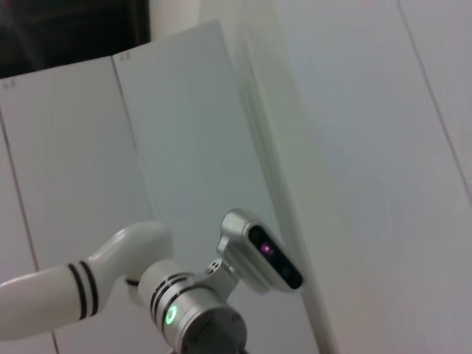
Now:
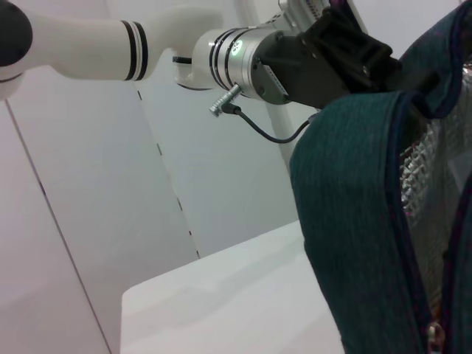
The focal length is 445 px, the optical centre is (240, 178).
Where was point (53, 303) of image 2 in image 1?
out of view
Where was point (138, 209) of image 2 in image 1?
out of view
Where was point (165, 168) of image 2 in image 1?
hidden
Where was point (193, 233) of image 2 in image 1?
out of view
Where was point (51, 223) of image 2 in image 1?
out of view
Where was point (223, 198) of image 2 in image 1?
out of view
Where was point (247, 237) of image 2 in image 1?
out of view
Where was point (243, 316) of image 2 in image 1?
out of view
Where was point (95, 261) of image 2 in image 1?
out of view
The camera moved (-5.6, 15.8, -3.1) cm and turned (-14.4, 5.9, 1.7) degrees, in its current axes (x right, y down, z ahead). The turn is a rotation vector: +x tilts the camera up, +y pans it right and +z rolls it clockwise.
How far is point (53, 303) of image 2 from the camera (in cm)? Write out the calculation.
Match in image 1: out of view, so can't triangulate
Estimated depth ≈ 136.9 cm
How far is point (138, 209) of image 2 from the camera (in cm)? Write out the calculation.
Match in image 1: out of view, so can't triangulate
Estimated depth ≈ 142.0 cm
